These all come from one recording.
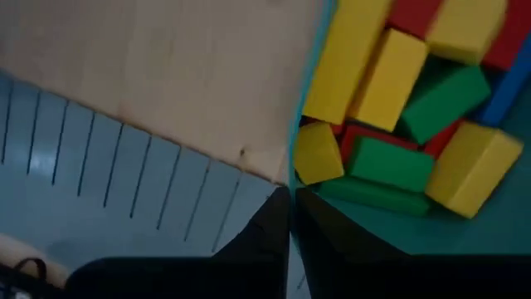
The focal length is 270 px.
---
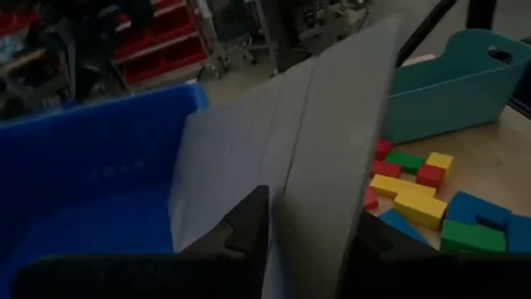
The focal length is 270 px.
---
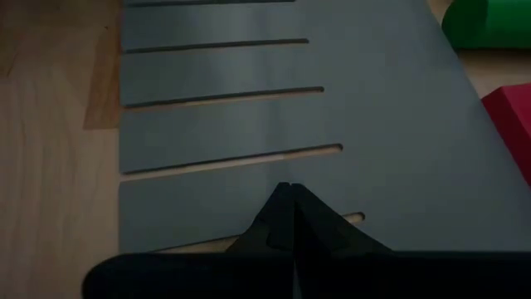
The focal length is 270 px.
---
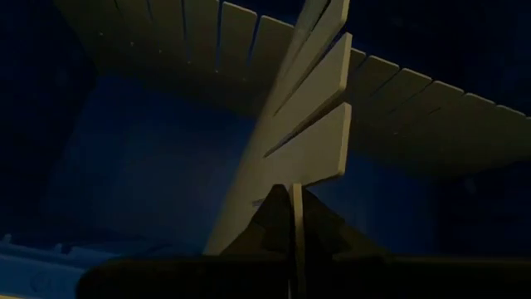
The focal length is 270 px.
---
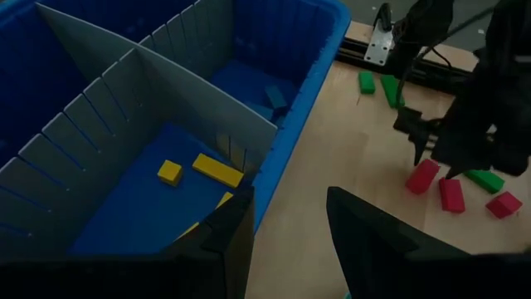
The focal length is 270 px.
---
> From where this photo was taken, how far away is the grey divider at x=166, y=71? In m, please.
0.377 metres.
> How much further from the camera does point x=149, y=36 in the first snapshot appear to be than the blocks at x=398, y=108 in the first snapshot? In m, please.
0.049 metres.
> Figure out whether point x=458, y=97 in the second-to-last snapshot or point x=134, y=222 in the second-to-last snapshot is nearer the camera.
Point x=458, y=97 in the second-to-last snapshot.
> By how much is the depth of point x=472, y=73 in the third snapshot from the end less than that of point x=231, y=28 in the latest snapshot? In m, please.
0.424 metres.
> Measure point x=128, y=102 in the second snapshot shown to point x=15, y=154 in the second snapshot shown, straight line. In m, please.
0.235 metres.
